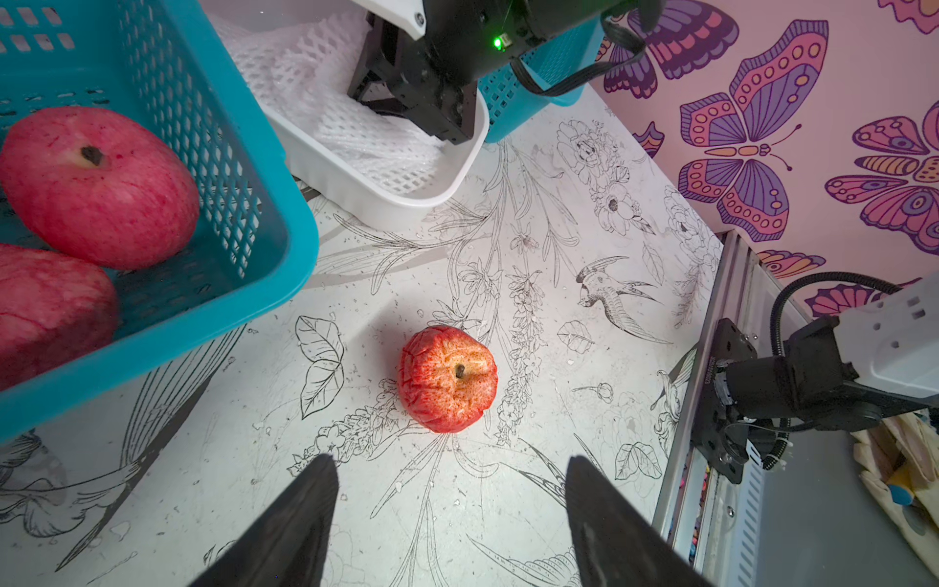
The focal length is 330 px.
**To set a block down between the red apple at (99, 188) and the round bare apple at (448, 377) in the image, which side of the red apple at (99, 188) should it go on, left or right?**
Right

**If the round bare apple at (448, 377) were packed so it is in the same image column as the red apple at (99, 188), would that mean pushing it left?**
Yes

